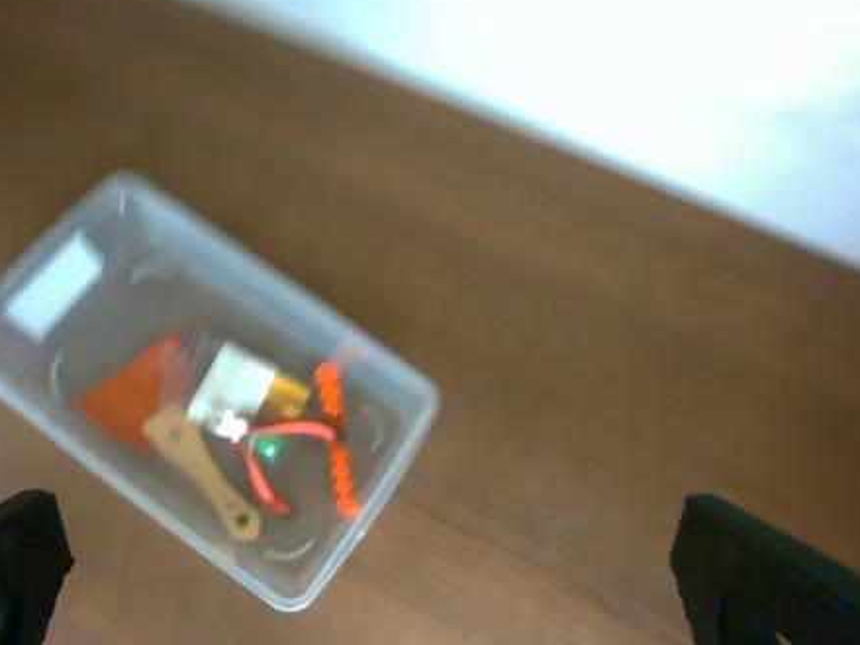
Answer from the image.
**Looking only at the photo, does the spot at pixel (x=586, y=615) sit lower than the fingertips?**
yes

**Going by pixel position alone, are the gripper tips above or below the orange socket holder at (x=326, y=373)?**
below

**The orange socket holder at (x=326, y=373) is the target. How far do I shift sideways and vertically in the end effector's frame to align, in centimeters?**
left by 3.4 cm; down by 21.8 cm

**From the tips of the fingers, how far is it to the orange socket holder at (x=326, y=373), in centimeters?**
45.0 cm

